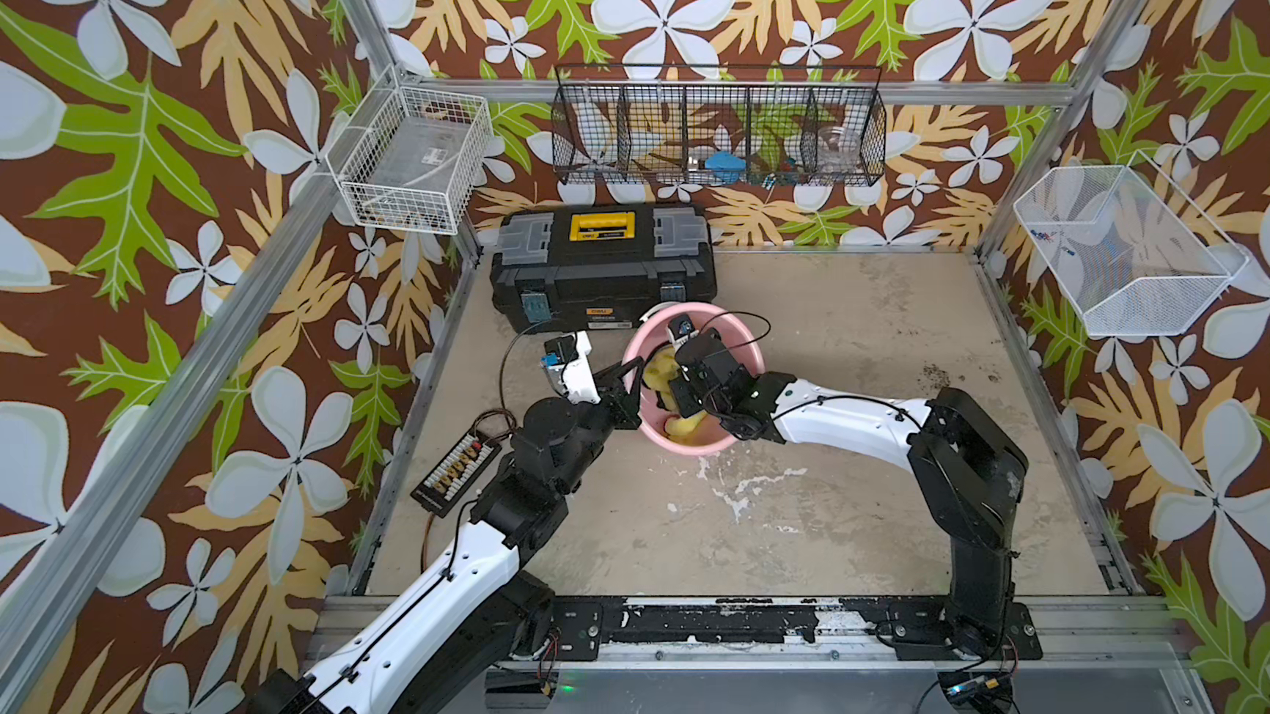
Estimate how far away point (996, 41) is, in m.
0.90
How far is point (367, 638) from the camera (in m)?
0.45
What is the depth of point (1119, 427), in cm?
86.9
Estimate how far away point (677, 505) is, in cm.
87.0
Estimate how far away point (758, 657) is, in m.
0.75
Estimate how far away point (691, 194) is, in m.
1.16
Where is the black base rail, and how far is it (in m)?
(565, 629), 0.755 m
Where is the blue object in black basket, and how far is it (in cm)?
(727, 166), 96.3 cm
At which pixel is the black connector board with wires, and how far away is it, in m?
(441, 490), 0.870 m
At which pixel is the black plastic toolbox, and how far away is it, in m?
(589, 265), 0.966 m
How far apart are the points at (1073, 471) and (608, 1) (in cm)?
112.3
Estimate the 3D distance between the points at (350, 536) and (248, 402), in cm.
32.2
